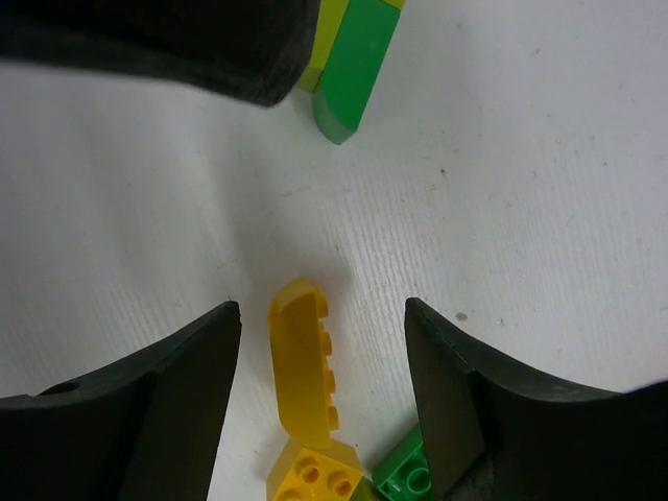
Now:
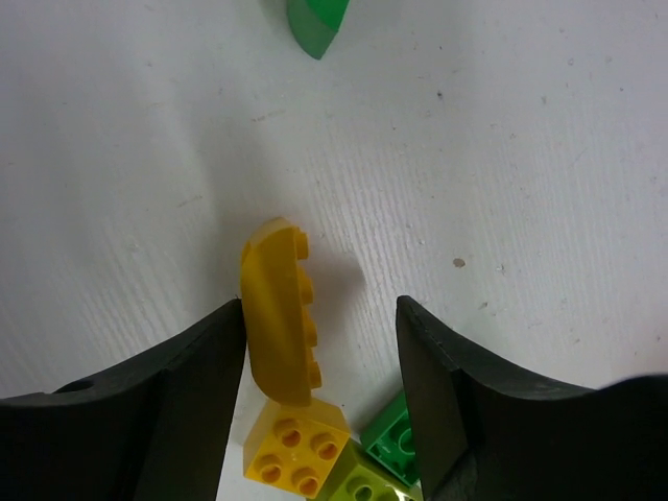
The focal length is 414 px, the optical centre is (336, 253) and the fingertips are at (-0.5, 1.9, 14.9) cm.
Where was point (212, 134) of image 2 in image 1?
[247, 207]
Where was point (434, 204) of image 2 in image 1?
[439, 264]
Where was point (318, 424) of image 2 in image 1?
[335, 462]
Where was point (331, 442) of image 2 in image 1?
[346, 479]
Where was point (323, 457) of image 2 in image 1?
[338, 493]
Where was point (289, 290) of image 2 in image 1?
[311, 341]
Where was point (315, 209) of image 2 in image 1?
[334, 271]
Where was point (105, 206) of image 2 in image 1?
[156, 268]
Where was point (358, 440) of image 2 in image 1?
[370, 479]
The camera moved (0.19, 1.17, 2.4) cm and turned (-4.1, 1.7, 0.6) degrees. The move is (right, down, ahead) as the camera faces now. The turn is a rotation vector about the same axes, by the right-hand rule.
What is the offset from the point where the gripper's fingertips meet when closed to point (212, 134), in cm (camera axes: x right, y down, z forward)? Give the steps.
Match in image 1: (247, 207)
Lens distortion: small
With the camera's turn undone = (247, 207) rotated by (4.1, -1.7, -0.6) degrees = (232, 177)
Disparity in y = 177 - 134 = 43 px
Pixels from centre = 177 - 253 = -76 px
Depth = (focal length · move down - pixels from centre · move ahead) / disparity = (414 · 1.17 - (-76) · 2.4) / 43 = (484.38 - (-182.4)) / 43 = 666.78 / 43 = 15.5 cm
Right of the camera = (x - centre x) · depth / focal length = (212 - 336) · 15.5 / 414 = -4.6 cm
Down from the camera = (y - centre y) · depth / focal length = (134 - 253) · 15.5 / 414 = -4.5 cm
From the fingertips = (right, down, depth) - fingertips = (-4.6, -4.5, 15.5) - (-0.5, 1.9, 14.9) = (-4.1, -6.4, 0.6) cm
If I closed now, would that point be between the fingertips? no
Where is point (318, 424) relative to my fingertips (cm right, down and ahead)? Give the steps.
Match in image 1: (335, 462)
Lens distortion: small
With the camera's turn undone = (335, 462) rotated by (4.1, -1.7, -0.6) degrees = (325, 426)
Disparity in x = 325 - 318 = 7 px, too small to triangulate
Estimated depth ≈ 15.6 cm
Right of the camera = (x - centre x) · depth / focal length = (318 - 336) · 15.6 / 414 = -0.7 cm
Down from the camera = (y - centre y) · depth / focal length = (424 - 253) · 15.6 / 414 = 6.4 cm
From the fingertips = (right, down, depth) - fingertips = (-0.7, 6.4, 15.6) - (-0.5, 1.9, 14.9) = (-0.2, 4.5, 0.7) cm
If I closed now, would that point be between the fingertips? no
